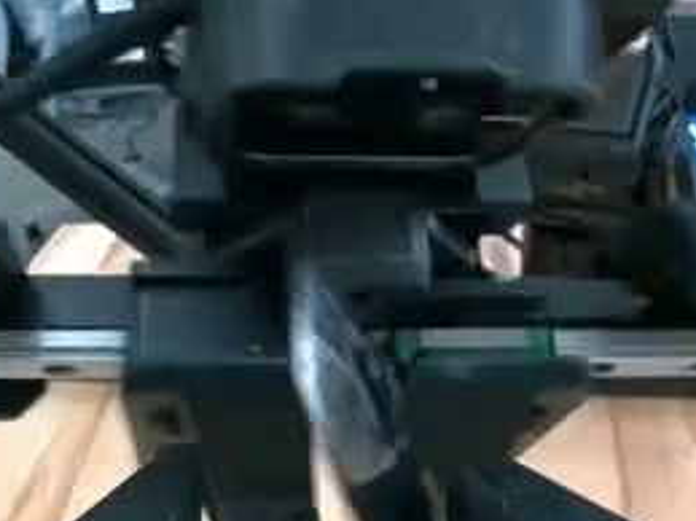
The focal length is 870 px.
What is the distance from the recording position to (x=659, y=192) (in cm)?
37.0

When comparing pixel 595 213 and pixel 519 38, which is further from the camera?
pixel 595 213

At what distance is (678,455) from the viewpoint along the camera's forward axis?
1.286 feet

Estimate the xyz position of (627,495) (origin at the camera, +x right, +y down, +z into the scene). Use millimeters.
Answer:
(117, 100, 373)

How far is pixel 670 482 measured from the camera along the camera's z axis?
0.378m

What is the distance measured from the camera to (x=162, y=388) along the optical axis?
12.3cm

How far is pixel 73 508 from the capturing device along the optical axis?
15.16 inches

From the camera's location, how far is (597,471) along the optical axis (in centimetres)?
38.7

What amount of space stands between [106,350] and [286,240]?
1.31 inches

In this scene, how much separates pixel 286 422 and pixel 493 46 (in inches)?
2.33

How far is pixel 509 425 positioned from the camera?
0.137 meters

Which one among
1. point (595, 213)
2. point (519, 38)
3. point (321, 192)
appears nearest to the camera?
point (519, 38)

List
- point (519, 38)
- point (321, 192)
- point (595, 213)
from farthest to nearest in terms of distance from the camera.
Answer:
1. point (595, 213)
2. point (321, 192)
3. point (519, 38)

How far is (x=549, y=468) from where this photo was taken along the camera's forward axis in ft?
1.280

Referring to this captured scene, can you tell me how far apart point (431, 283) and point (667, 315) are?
0.134ft

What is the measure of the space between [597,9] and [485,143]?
21mm

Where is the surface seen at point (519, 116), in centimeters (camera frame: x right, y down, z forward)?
(2.1, -1.7, 11.1)

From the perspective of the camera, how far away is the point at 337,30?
3.92 inches

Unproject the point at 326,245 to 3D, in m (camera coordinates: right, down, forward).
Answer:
(-0.004, -0.002, 0.134)

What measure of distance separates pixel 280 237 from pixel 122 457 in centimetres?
31.0

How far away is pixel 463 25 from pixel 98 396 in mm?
397
